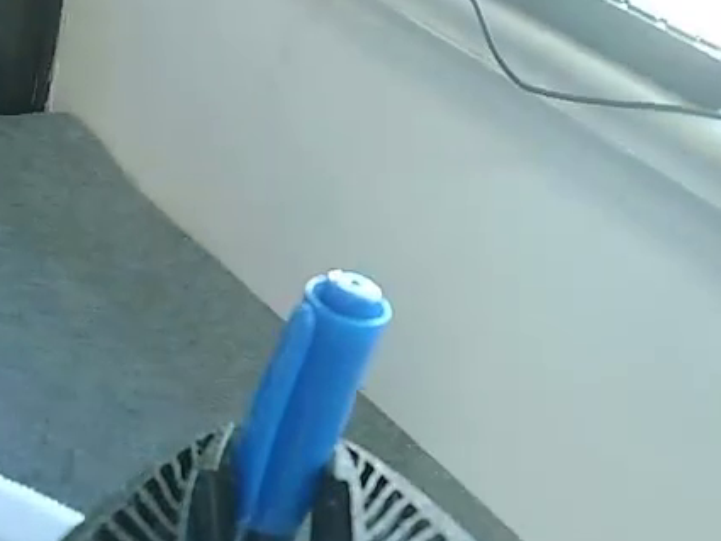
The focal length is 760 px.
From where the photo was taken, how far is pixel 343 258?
52.8 cm

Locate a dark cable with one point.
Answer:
(640, 105)

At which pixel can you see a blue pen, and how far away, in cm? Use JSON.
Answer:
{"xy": [311, 384], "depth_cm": 11.1}

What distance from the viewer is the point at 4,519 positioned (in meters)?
0.16

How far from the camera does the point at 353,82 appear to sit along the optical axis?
0.49 m

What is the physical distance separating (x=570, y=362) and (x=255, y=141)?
268 mm

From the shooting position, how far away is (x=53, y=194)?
0.58 meters

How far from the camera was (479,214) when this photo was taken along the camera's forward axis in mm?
457

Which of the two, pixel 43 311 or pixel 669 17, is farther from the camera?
pixel 43 311

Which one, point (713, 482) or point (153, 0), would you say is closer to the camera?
point (713, 482)

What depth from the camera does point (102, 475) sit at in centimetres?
39.8

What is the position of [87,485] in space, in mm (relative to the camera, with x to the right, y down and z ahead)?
(-143, 112, 389)

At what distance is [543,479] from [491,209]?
0.555 feet

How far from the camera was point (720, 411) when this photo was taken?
401 mm

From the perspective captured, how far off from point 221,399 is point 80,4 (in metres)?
0.37

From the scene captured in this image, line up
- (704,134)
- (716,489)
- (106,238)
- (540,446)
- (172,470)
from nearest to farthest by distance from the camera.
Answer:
(172,470)
(704,134)
(716,489)
(540,446)
(106,238)

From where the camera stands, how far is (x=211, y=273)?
582mm

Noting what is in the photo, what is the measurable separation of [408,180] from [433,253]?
0.05 meters

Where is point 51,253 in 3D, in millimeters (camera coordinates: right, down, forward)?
(-216, -12, 527)
